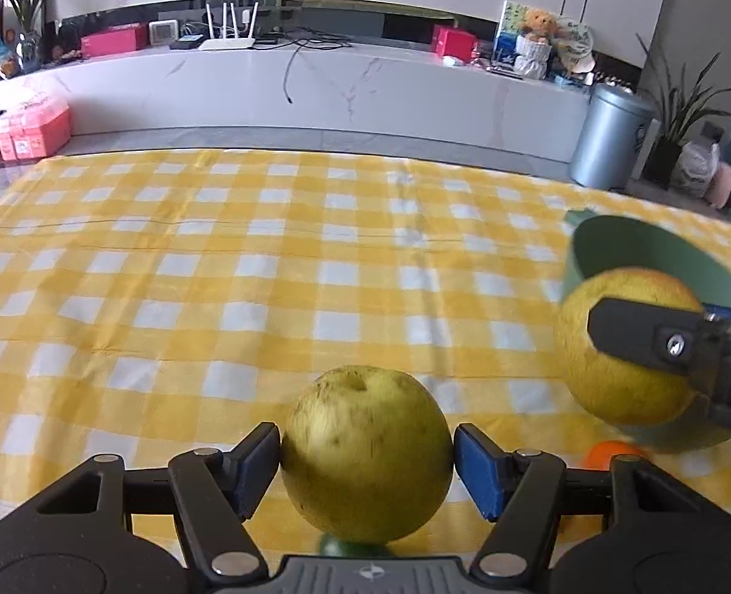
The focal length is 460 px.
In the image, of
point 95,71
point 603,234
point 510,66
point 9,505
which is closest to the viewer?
point 9,505

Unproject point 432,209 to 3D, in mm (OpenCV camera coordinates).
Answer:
(66, -86, 441)

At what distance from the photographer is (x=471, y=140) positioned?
65.77 inches

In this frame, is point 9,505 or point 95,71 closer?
point 9,505

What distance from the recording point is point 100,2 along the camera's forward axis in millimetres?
1376

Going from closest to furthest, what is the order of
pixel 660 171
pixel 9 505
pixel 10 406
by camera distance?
pixel 9 505
pixel 10 406
pixel 660 171

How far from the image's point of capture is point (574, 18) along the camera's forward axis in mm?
1529

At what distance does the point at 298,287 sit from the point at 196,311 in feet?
0.25

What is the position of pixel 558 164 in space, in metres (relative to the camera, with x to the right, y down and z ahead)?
(0.786, -0.552, 1.700)

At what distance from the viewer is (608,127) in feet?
4.61

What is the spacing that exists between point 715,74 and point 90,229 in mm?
2582

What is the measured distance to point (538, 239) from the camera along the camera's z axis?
429 millimetres

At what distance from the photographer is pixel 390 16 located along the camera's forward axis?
1603mm

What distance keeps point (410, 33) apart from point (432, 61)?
0.856 feet

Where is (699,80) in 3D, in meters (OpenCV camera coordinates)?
(1.503, -1.014, 1.482)

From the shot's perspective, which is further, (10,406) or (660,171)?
(660,171)

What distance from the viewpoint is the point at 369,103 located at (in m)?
1.56

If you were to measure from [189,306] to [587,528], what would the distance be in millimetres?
291

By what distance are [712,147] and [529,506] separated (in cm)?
245.5

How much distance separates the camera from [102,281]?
0.32 meters

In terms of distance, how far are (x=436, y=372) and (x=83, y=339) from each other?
0.24 m

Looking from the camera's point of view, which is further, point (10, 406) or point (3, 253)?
point (3, 253)

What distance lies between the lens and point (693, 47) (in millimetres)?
1534
